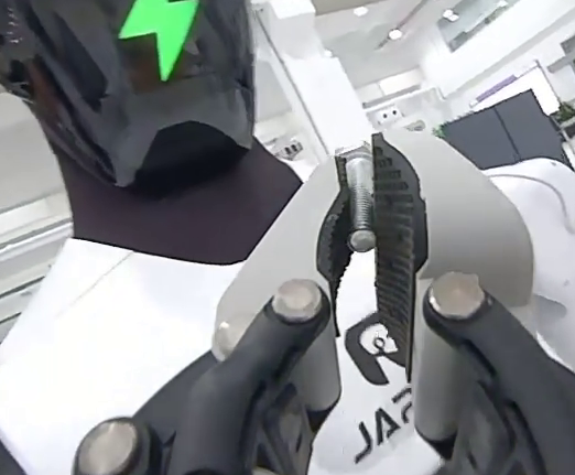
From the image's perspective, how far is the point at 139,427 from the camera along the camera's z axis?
0.082m

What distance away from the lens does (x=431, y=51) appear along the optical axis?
7.091m

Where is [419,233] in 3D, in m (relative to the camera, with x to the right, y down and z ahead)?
(0.024, -0.001, 0.102)

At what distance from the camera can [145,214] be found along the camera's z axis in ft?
1.102

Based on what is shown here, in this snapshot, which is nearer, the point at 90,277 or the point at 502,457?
the point at 502,457

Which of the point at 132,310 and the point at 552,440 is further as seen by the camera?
the point at 132,310

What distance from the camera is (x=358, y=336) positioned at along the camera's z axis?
261mm

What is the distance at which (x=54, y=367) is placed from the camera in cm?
29.1

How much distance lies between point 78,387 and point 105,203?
113 millimetres

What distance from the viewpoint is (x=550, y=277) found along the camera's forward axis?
41.5 cm

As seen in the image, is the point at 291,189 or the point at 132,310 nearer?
the point at 132,310

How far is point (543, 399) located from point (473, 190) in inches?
1.81

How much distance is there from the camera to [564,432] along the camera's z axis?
2.56 inches

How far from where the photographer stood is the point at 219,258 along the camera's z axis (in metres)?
0.297

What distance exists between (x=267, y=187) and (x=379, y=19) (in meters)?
7.229

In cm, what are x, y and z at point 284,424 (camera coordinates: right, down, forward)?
(-0.1, 2.8, 8.6)

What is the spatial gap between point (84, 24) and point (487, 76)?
7359 millimetres
